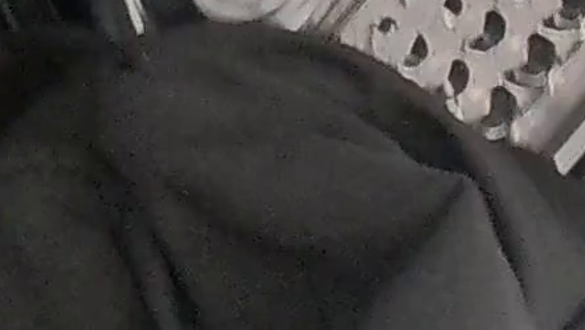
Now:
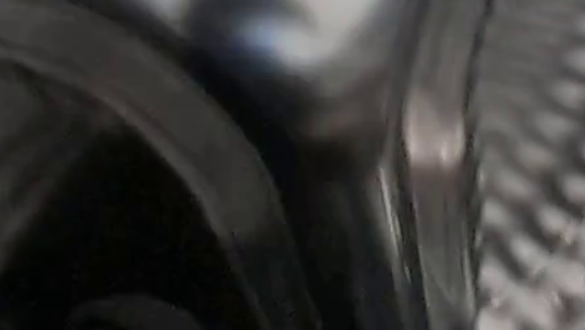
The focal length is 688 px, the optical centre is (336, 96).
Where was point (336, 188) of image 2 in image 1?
out of view
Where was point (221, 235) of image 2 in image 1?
out of view
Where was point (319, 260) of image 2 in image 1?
out of view
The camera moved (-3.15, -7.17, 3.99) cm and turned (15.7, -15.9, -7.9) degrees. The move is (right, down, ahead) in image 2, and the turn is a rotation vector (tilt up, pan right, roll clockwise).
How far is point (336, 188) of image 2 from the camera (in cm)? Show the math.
Match in image 1: out of view, so can't triangulate
Depth ~ 22.3 cm
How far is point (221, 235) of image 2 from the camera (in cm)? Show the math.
Match in image 1: out of view, so can't triangulate
Depth ~ 22.2 cm
